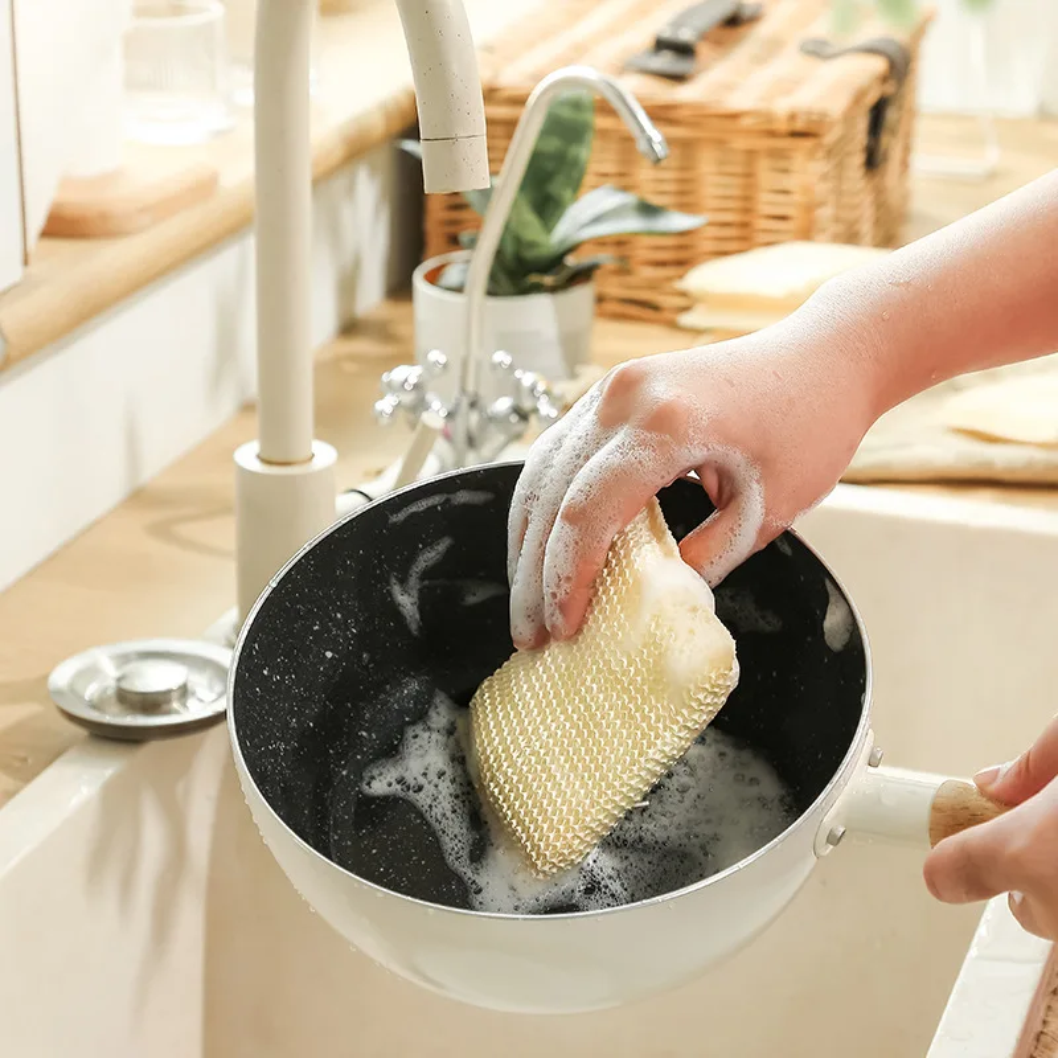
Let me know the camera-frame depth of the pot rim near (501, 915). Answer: 74.0 centimeters
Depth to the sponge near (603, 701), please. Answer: 83.5 centimeters
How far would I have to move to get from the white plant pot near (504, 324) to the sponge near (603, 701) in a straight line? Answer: 45.5 centimeters
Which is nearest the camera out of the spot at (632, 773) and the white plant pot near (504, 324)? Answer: the spot at (632, 773)
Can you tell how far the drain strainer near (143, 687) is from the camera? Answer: 96.8 centimeters
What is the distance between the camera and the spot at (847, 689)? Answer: 87.4 centimeters
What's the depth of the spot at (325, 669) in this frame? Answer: 91.0 centimeters
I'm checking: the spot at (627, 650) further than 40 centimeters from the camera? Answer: yes
